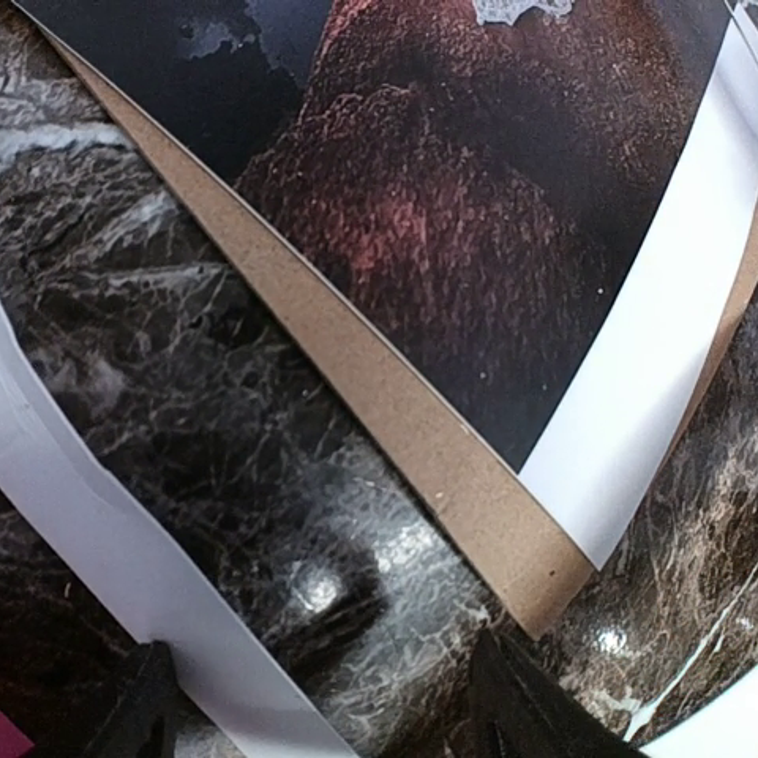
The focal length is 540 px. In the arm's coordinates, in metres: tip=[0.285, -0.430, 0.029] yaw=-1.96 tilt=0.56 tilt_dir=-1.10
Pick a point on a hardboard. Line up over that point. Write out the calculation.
Hardboard: pixel (495, 521)
Going straight down, the gripper lands at: (300, 639)
Error right in the picture ≈ 0.046 m
Error up in the picture ≈ 0.021 m
Picture right, in the arm's axes = (cos(yaw), sin(yaw)) = (cos(-1.96), sin(-1.96)) = (-0.379, -0.925)
Picture up, in the arm's axes = (-sin(yaw), cos(yaw)) = (0.925, -0.379)
Move = error right · picture right + error up · picture up = 0.046 · (-0.379, -0.925) + 0.021 · (0.925, -0.379) = (0.002, -0.051) m
Goal = tip + move = (0.285, -0.430) + (0.002, -0.051) = (0.287, -0.481) m
Length of the move = √(0.002² + (-0.051)²) = 0.051 m
Lined up before moving (within 0.02 m)? 0.051 ≥ 0.02, so no
